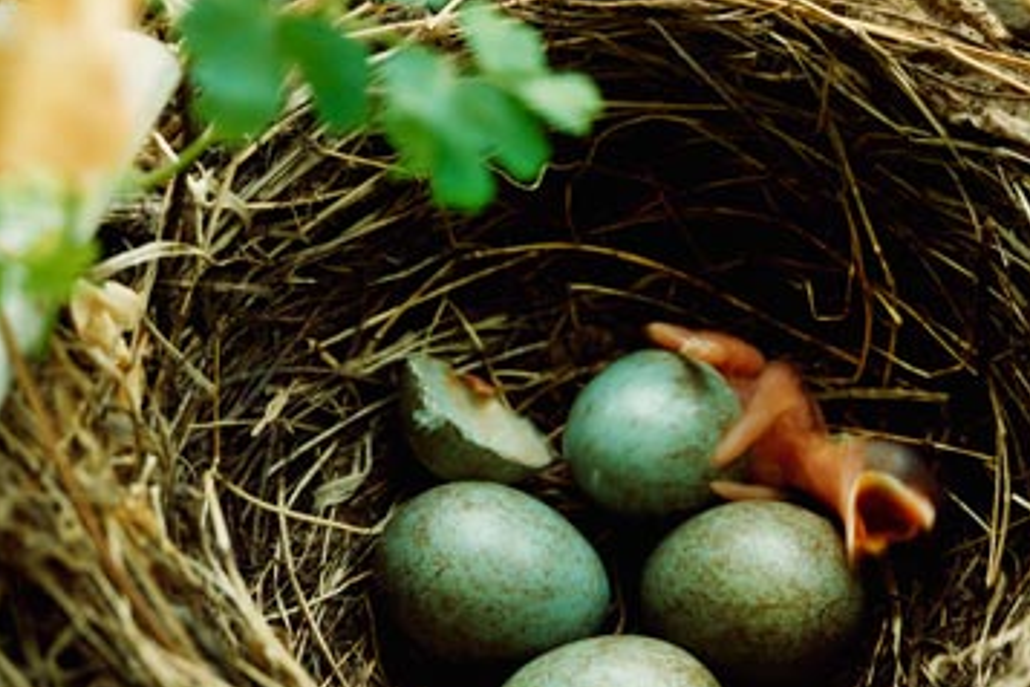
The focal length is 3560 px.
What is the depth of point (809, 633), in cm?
47.4
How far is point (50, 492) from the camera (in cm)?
41.3
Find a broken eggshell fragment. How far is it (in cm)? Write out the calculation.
Position in the image: (465, 425)
Edges: (399, 382), (538, 474)
Span in pixels = √((538 - 399)² + (474 - 382)²) = 167 px
Actual span ≈ 2.3 cm
Depth = focal length × actual span / span in pixels = 3560 × 2.3 / 167 = 49.0 cm
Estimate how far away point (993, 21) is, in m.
0.488
